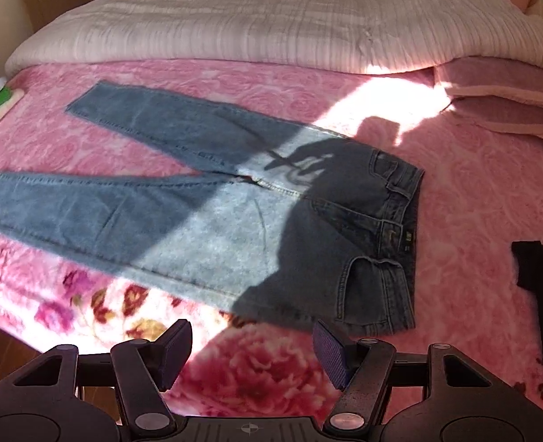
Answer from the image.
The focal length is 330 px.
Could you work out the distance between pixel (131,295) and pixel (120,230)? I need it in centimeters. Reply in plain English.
The vector from pixel (131,295) to pixel (120,230) has a length of 12.7 centimeters.

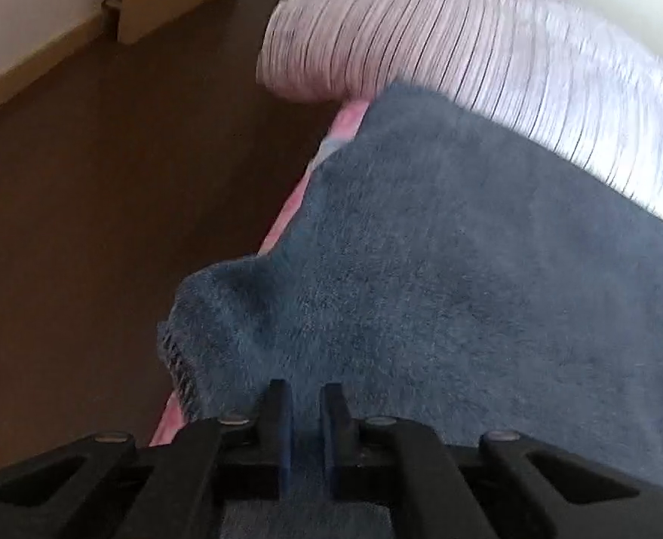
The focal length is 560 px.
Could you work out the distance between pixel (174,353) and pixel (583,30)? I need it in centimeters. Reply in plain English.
The vector from pixel (174,353) to pixel (583,30) has a length of 73.4 centimeters.

